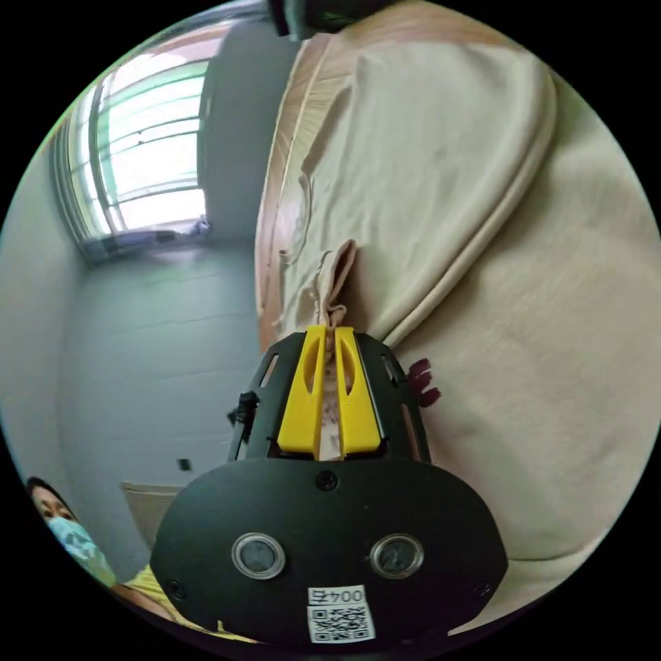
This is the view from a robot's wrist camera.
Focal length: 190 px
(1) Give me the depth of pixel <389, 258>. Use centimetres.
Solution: That's 16 centimetres.
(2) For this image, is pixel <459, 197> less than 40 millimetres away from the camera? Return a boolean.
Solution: False
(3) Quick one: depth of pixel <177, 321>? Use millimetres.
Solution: 1791 millimetres from the camera.
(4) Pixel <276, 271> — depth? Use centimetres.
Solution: The depth is 74 centimetres.
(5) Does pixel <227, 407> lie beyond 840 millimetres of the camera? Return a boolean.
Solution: True
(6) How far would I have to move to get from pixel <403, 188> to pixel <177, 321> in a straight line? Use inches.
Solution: The distance is about 98 inches.
